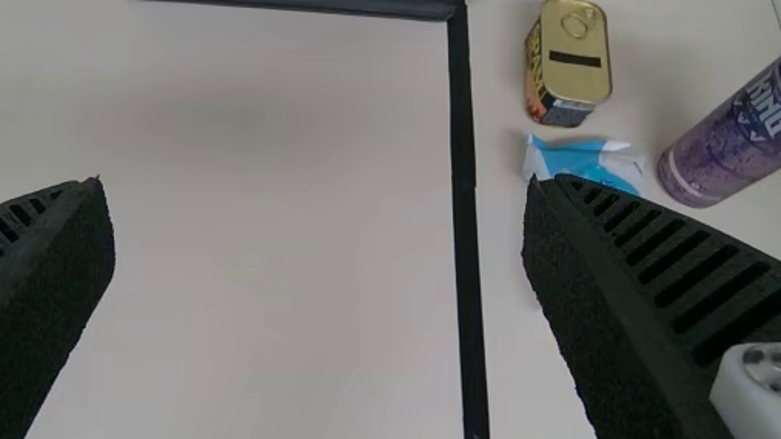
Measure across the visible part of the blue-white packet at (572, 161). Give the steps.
Real span: about 8.5 cm
Endpoints: (525, 155), (644, 170)
Span in the image = sqrt((644 - 525)^2 + (170 - 155)^2) = 120 px
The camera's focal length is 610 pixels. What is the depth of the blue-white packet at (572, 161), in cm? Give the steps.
Distance from the camera = focal length * real span / span in the image = 610 * 8.5 / 120 = 43.2 cm
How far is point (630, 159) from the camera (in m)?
0.442
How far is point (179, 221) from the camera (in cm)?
44.4
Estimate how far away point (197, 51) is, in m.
0.507
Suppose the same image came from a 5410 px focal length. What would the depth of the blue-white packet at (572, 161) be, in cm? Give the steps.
Distance from the camera = focal length * real span / span in the image = 5410 * 8.5 / 120 = 383.2 cm
